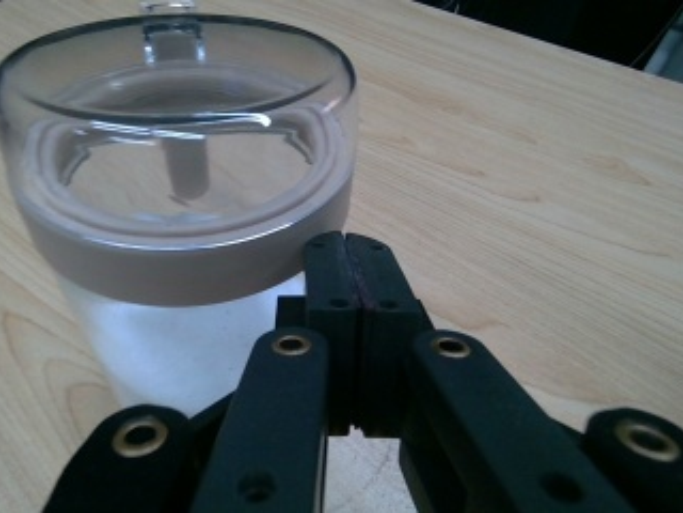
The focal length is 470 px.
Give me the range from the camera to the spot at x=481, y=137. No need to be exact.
Maybe 12 inches.
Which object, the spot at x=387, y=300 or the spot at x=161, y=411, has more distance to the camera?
The spot at x=387, y=300 lies farther out.
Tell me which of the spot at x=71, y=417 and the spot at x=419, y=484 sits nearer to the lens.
The spot at x=419, y=484, I think.
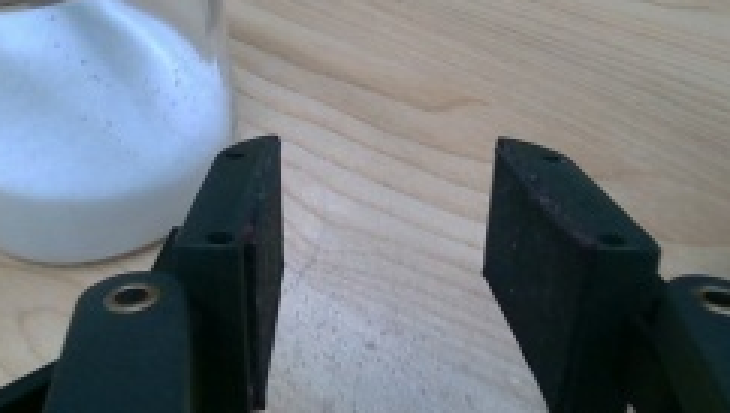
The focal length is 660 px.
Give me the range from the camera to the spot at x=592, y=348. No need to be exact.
Maybe 3 inches.
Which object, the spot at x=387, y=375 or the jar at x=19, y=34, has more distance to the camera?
The spot at x=387, y=375 lies farther out.
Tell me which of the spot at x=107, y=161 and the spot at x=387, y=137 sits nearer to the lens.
The spot at x=107, y=161, I think.
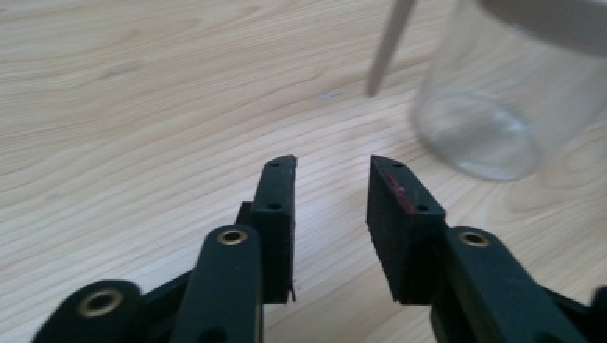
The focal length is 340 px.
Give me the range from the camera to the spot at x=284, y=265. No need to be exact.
Maybe 3 inches.
